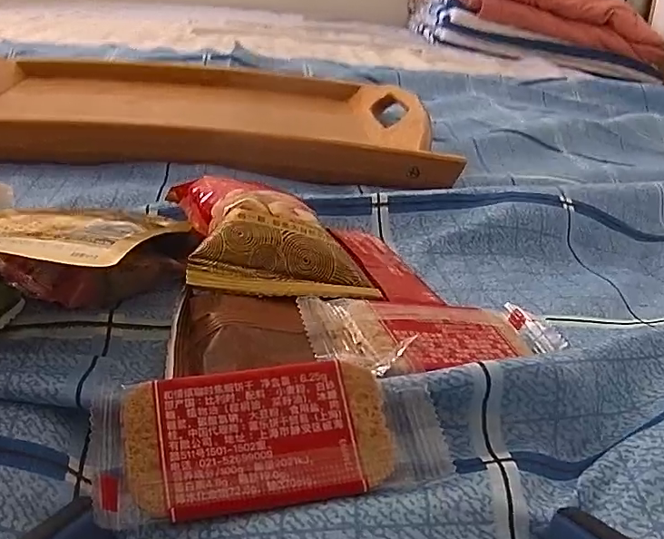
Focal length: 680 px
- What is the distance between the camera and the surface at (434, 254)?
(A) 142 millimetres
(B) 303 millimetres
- B
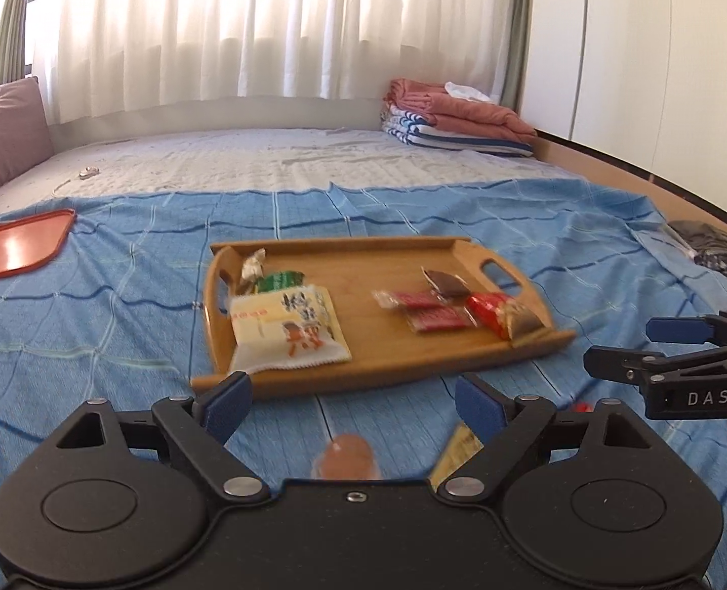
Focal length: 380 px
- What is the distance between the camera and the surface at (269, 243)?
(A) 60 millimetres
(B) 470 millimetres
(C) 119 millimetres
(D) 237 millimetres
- B
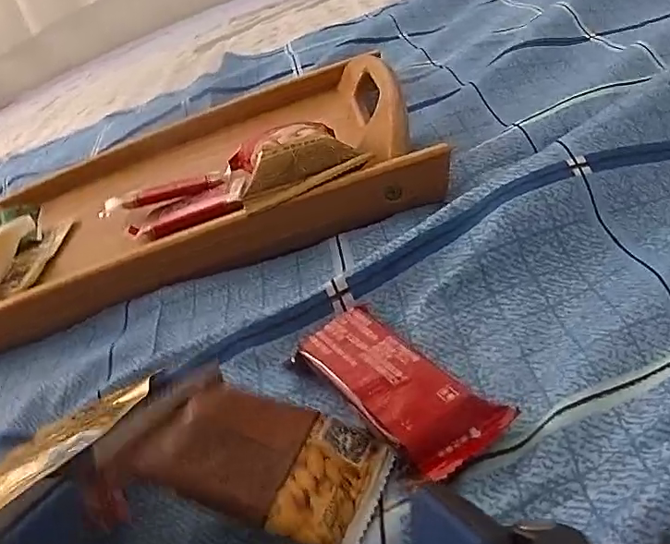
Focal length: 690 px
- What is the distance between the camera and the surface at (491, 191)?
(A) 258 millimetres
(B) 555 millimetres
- A
